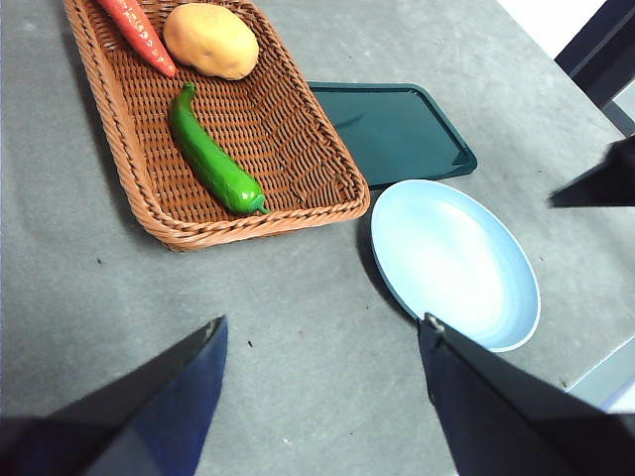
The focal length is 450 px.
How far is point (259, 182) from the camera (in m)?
0.412
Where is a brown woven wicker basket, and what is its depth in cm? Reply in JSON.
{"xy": [326, 164], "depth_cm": 41.1}
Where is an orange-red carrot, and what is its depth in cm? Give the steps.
Position in the image: (136, 30)
Endpoints: (129, 43), (152, 26)
Size in the image = sqrt((152 - 129)**2 + (43 - 26)**2) = 29 px
Actual size ~ 2.6 cm
Distance = focal length * actual size / size in the image = 450 * 2.6 / 29 = 40.3 cm
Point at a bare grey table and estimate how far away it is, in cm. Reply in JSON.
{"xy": [297, 377], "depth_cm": 33.3}
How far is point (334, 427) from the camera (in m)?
0.324
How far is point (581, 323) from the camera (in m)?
0.515
